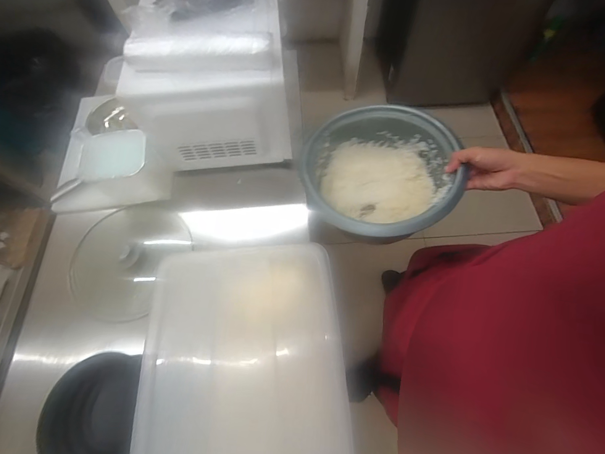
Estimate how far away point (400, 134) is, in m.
0.509
